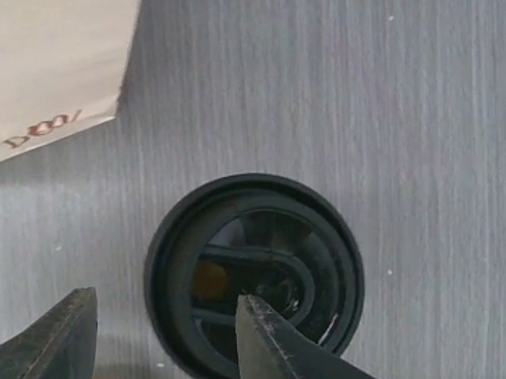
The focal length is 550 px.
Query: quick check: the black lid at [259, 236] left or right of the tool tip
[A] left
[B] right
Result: B
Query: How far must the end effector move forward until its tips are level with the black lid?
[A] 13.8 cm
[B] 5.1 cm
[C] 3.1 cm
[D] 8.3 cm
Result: B
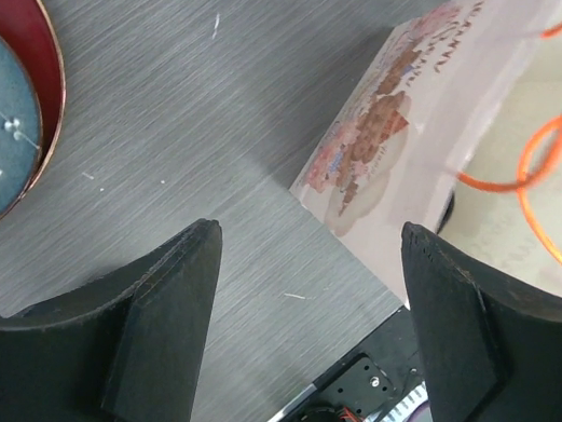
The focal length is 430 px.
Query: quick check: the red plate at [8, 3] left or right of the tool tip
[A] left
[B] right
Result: A
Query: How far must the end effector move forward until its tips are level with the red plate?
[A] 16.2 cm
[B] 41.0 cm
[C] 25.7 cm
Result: C
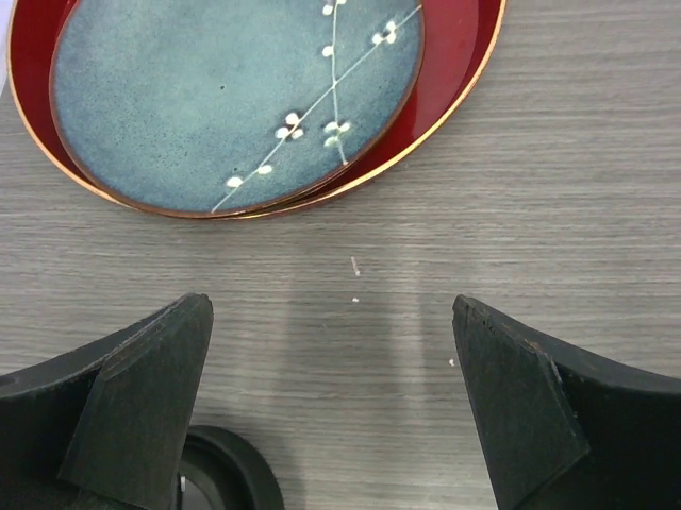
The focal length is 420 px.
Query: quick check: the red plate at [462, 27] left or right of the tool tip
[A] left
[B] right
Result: B
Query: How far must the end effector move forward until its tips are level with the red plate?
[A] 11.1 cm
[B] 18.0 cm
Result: B
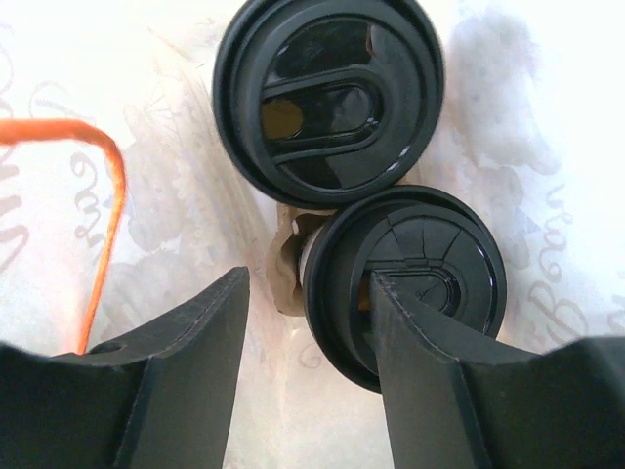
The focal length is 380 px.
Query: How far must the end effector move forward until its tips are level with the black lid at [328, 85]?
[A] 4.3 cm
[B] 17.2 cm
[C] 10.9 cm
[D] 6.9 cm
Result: A
